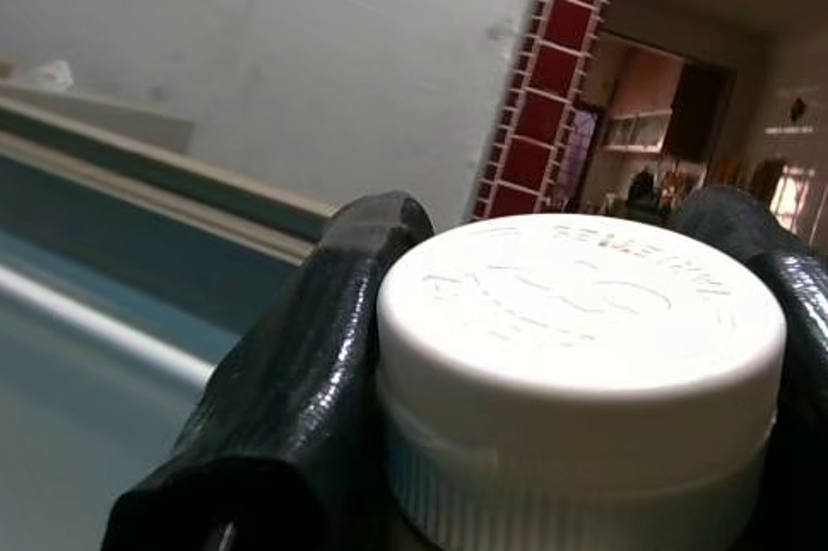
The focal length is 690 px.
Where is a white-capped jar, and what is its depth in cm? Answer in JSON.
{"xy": [582, 394], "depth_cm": 5.2}
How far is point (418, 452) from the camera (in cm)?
5.7
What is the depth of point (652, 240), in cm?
7.6
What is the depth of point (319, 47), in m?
0.89
